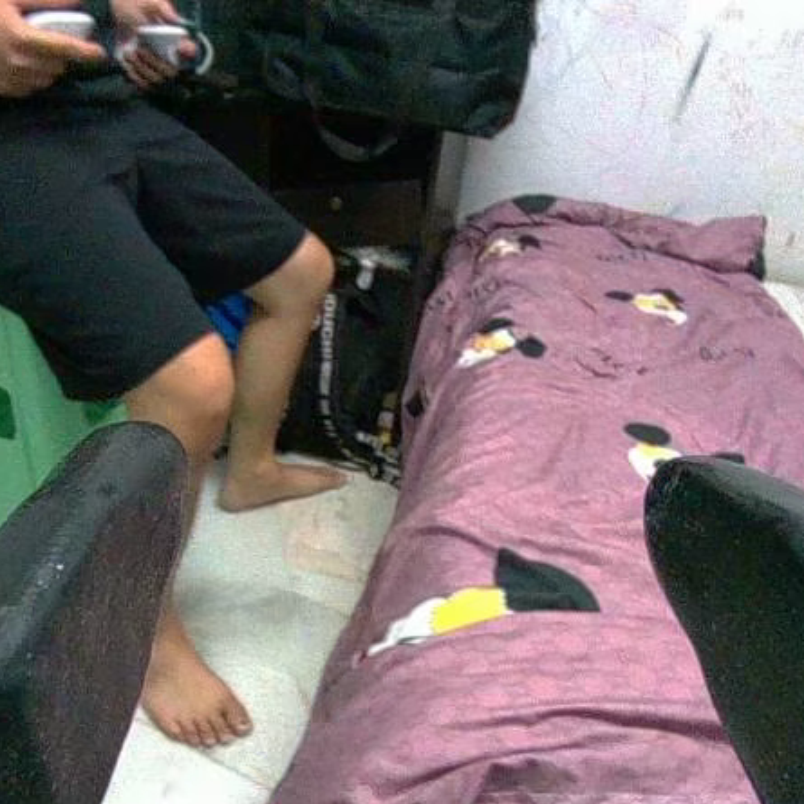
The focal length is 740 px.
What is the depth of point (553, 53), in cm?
134.6
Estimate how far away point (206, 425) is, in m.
0.788
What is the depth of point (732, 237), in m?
1.308
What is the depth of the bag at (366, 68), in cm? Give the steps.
True span ≈ 45.0 cm
Edges: (232, 68), (526, 68)
Apparent span = 526 - 232 = 294 px
Depth = focal length · true span / apparent span = 740 · 45.0 / 294 = 113.3 cm
